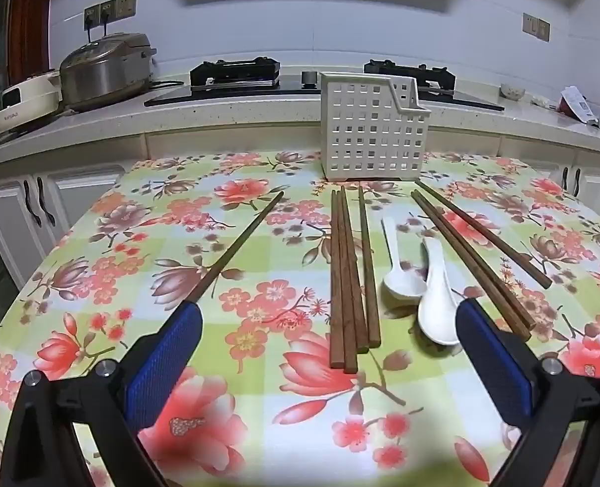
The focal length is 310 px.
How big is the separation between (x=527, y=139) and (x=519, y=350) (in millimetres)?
685

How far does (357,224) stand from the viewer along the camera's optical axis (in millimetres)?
326

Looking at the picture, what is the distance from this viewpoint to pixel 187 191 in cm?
40.3

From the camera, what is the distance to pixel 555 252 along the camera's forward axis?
262 millimetres

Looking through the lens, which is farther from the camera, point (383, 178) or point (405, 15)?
point (405, 15)

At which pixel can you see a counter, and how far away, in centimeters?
(230,119), 48.2 centimeters

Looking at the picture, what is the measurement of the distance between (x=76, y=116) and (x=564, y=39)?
1.932 m

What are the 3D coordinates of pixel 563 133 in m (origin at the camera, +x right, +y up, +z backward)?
(0.616, 0.248, -0.484)

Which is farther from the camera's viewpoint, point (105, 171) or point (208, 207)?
point (105, 171)

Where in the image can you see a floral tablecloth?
(280, 426)

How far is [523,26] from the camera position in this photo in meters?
0.778

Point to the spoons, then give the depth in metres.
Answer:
(403, 282), 0.221 metres

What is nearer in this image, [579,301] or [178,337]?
[178,337]

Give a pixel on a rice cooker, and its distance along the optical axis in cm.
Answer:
[107, 69], 60.7 cm

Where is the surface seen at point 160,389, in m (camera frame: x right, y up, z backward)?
(-0.043, -0.045, -0.079)

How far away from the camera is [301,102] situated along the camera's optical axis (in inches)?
18.44

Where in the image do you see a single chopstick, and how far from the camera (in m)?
(236, 248), 0.292 m

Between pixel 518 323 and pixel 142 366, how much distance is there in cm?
24.5

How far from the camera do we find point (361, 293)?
0.776 ft

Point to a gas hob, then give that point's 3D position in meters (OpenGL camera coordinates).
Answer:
(236, 71), at (-0.160, 0.401, -0.631)

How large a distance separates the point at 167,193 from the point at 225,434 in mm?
342

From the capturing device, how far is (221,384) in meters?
0.174

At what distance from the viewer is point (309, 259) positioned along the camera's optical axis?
0.276 m
